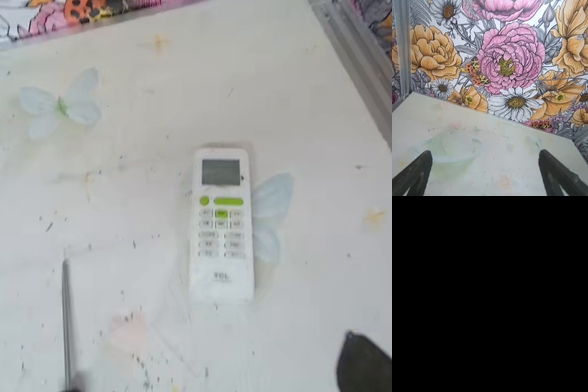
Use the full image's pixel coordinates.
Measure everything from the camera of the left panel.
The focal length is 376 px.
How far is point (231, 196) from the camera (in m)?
0.362
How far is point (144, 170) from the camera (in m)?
0.399
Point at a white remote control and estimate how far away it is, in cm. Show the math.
Position in the image: (221, 224)
Edge pixels: (221, 302), (225, 147)
Size in pixels = √((225 − 221)² + (302 − 147)²) = 155 px
Actual size ≈ 14.0 cm
Depth = focal length × actual size ÷ size in pixels = 376 × 14.0 ÷ 155 = 34.0 cm
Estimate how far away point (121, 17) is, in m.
0.522
